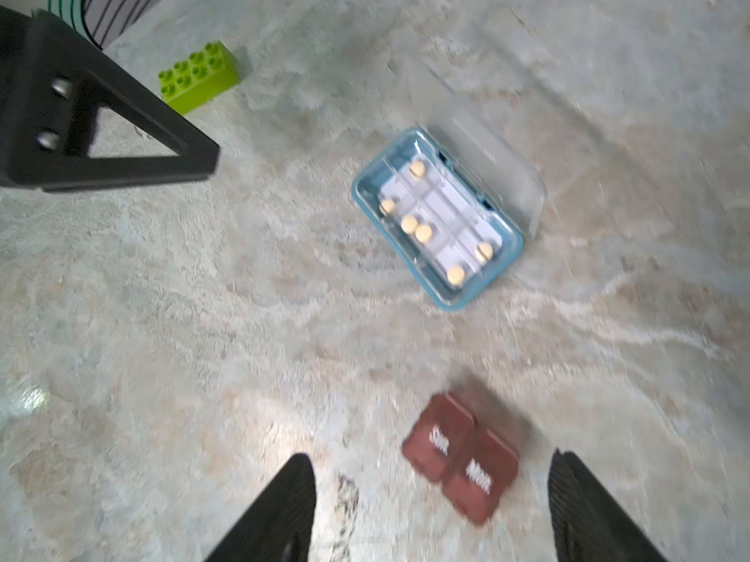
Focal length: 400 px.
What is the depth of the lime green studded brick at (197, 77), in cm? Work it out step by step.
True size ~ 3.8 cm
Edge pixels: (187, 59), (210, 98)
Size in the image = sqrt((210 - 187)**2 + (98 - 59)**2) = 45 px
Distance = focal length * true size / size in the image = 400 * 3.8 / 45 = 33.8 cm
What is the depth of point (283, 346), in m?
0.279
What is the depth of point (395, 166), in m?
0.290
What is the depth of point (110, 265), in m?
0.336
